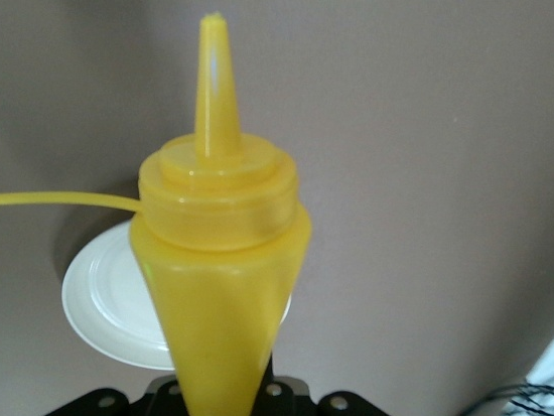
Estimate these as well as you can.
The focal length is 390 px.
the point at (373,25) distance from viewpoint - 26.2 cm
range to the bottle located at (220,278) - 9.3 cm
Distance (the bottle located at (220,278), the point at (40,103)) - 23.6 cm
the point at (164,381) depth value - 11.9 cm
